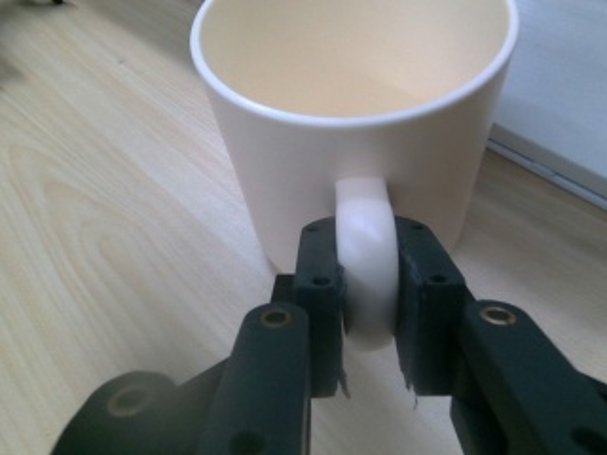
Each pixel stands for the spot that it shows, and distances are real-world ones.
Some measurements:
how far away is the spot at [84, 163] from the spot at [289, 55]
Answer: Looks like 125 mm.
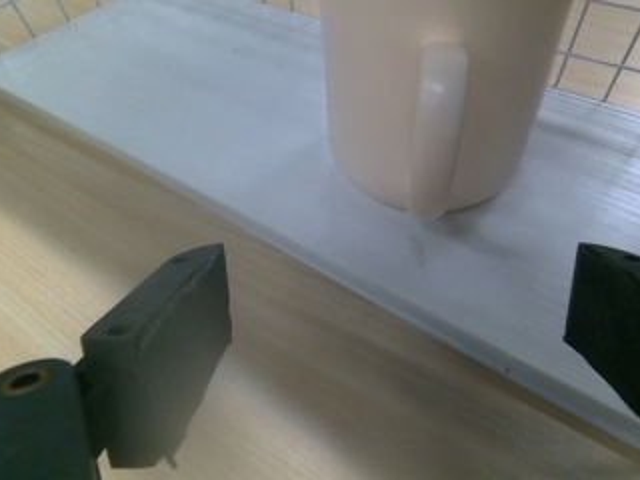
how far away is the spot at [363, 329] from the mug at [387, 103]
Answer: Looks like 82 mm.
